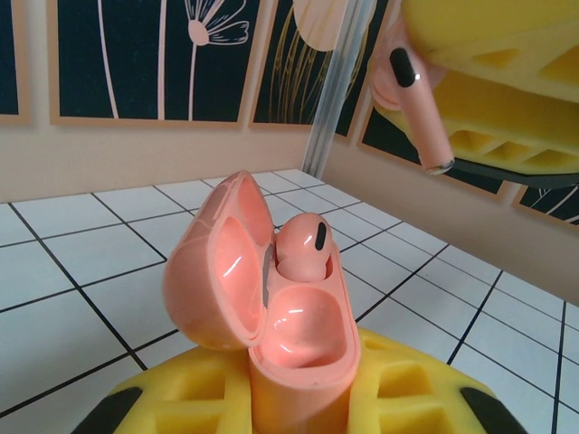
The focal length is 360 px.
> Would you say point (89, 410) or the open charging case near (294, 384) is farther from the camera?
point (89, 410)
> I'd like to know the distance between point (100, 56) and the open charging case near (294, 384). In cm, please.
52.1 cm
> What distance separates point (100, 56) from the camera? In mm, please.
456 mm
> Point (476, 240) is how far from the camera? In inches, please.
28.4 in
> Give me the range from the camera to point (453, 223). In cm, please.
74.4 cm
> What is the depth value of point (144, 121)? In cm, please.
53.9 cm
